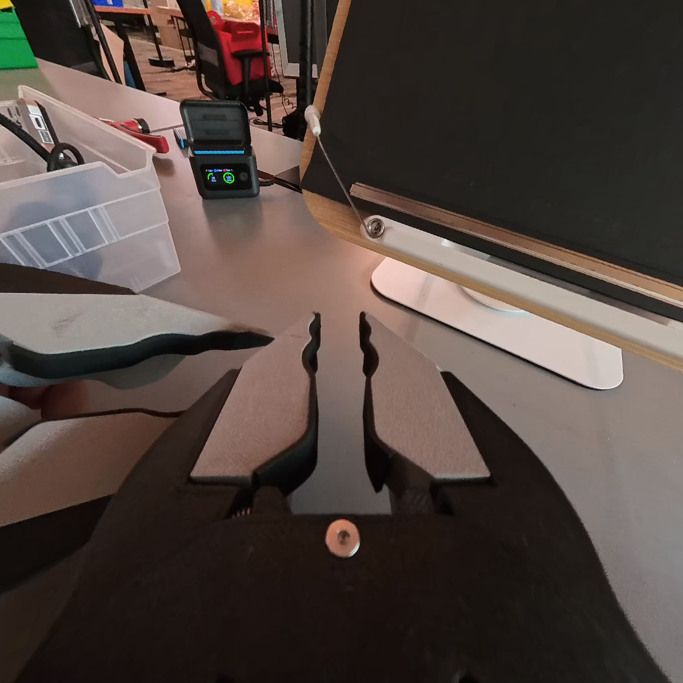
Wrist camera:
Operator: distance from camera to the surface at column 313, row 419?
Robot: Approx. 3.1 inches.
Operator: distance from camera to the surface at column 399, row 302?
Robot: Approx. 10.7 inches.
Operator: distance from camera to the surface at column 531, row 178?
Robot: Approx. 5.7 inches.
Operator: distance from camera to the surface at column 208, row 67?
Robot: Approx. 78.6 inches.
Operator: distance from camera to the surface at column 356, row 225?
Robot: Approx. 7.7 inches.
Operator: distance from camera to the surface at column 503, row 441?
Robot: Approx. 2.8 inches.
